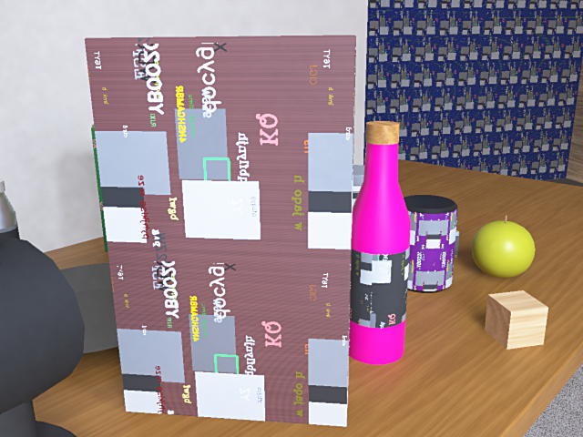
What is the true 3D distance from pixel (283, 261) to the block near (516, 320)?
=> 28.2 cm.
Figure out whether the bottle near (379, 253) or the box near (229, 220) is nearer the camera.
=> The box.
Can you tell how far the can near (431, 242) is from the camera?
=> 68.9 cm.
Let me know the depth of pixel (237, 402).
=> 47.3 cm.
